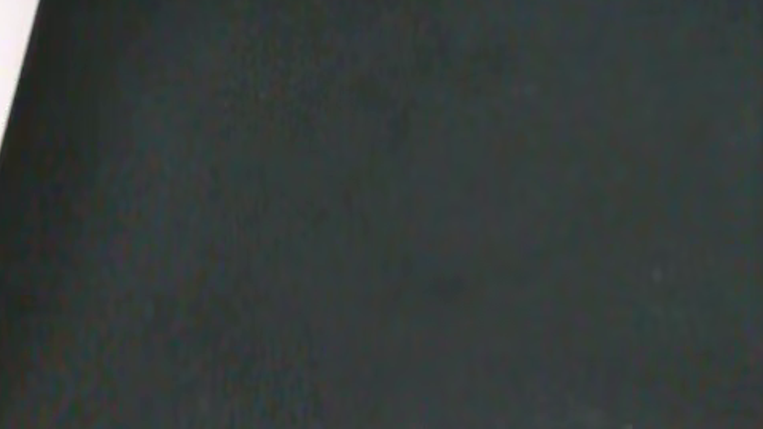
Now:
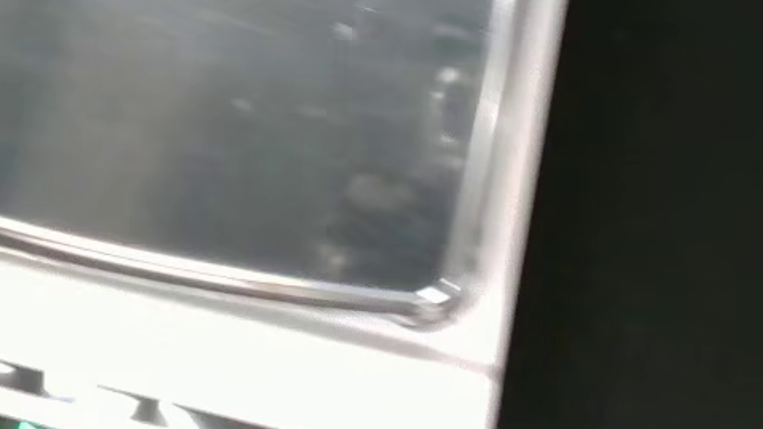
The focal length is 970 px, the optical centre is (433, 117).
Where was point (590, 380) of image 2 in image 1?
[115, 201]
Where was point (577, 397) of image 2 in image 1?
[100, 220]
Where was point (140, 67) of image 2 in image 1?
out of view
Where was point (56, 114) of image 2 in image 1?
out of view
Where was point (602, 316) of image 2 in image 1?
[131, 138]
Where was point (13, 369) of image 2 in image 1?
out of view
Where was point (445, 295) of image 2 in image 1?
out of view
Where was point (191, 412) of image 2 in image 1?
out of view
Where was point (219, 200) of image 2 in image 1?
out of view
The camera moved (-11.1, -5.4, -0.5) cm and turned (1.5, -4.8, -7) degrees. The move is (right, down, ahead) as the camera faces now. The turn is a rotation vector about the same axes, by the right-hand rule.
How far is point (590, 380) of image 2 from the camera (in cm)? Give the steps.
Match in image 1: (115, 201)
Lens distortion: small
Without the rotation = (115, 201) rotated by (-1.5, 4.8, 7) degrees = (193, 191)
Shift in x = 193 − 590 = -397 px
Pixels from centre = 193 − 433 = -240 px
Depth = (focal length × move right − pixels from centre × move ahead) / shift = (970 × (-11.1) − (-240) × (-0.5)) / (-397) = (-10767 − 120) / (-397) = -10887 / (-397) = 27.4 cm
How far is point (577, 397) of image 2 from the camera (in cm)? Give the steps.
Match in image 1: (100, 220)
Lens distortion: small
Without the rotation = (100, 220) rotated by (-1.5, 4.8, 7) degrees = (176, 207)
Shift in x = 176 − 577 = -401 px
Pixels from centre = 176 − 433 = -257 px
Depth = (focal length × move right − pixels from centre × move ahead) / shift = (970 × (-11.1) − (-257) × (-0.5)) / (-401) = (-10767 − 128.5) / (-401) = -10895.5 / (-401) = 27.2 cm
